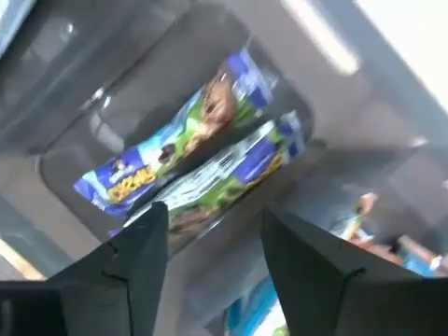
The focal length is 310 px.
Given the gripper's current pointing direction, how far ahead of the fingertips is the wrapper at pixel (232, 97)?
Answer:
92 millimeters
Left/right offset of the wrapper at pixel (232, 97) with respect to the end effector?
Answer:
right 14 millimeters
For the gripper to line up with the wrapper at pixel (232, 97), what vertical move in the gripper's own frame is needed?
Answer:
up 30 millimeters
